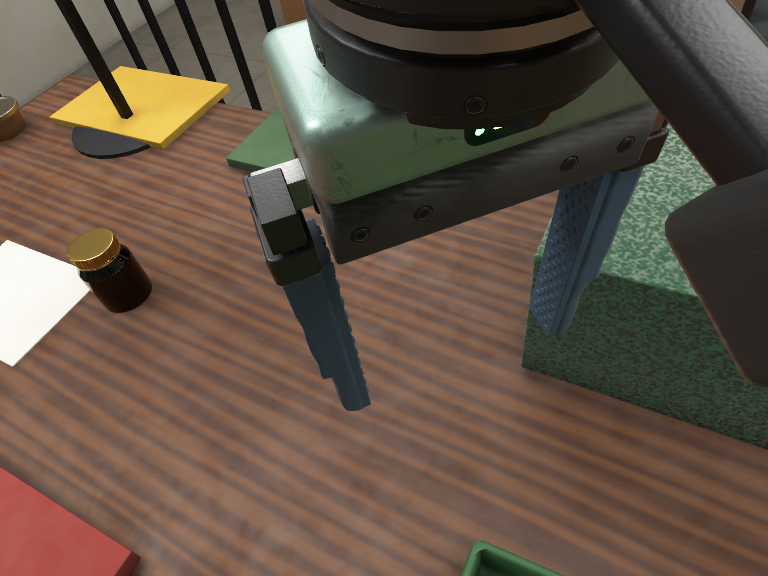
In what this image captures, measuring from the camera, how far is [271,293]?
2.341 ft

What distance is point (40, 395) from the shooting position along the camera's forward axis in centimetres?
65.6

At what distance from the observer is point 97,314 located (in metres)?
0.730

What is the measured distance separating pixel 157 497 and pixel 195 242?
1.228 ft

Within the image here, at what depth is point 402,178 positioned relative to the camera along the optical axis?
11.1cm

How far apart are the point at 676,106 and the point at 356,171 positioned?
2.25 inches

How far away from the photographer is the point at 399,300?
67.9 centimetres

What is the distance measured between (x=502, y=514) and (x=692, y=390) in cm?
20.7

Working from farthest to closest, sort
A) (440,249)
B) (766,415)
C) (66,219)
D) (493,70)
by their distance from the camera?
(66,219) > (440,249) > (766,415) > (493,70)

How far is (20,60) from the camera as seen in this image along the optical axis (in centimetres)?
268.0

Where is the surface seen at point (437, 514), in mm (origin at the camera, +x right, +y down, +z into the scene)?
(50, 212, 508)

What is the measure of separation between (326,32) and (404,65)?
0.057ft

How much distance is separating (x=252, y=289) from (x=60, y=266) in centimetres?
31.1

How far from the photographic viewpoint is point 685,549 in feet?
1.522

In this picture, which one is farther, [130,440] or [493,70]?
[130,440]

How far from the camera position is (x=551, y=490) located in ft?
1.670

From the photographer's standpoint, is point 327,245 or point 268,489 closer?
point 268,489

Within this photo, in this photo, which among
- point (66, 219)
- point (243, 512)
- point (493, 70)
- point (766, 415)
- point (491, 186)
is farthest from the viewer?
point (66, 219)

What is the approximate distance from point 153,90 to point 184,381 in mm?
705

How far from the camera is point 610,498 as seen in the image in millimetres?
498

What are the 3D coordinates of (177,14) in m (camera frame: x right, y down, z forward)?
(-1.237, -1.639, 3.251)

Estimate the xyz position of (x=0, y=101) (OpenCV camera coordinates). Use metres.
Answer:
(-0.753, -0.366, 1.065)

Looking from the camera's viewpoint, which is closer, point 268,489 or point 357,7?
point 357,7
